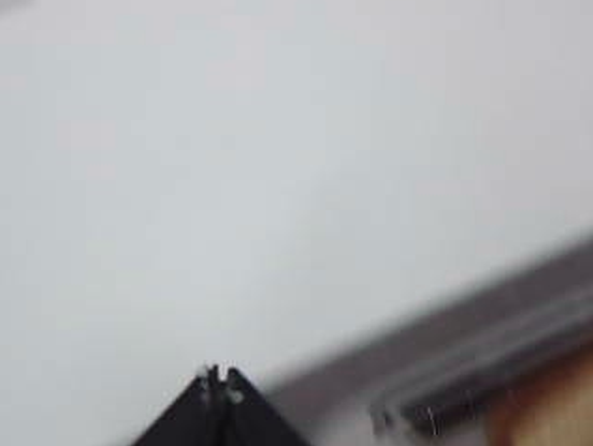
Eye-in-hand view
I'd like to know the distance between the surface at (356, 192) and the surface at (98, 25). Reply in plain English.

From the surface at (356, 192) to the surface at (98, 25) it is 28.0 centimeters.

I'd like to know the distance between the surface at (240, 163) and the surface at (180, 128). Reply in plain English.

From the surface at (240, 163) to the surface at (180, 128) it is 6.4 centimeters.

I'd like to know the distance between the surface at (130, 235) and the surface at (47, 36). Reply in plain English.

From the surface at (130, 235) to the surface at (47, 36) it is 18.6 centimeters.

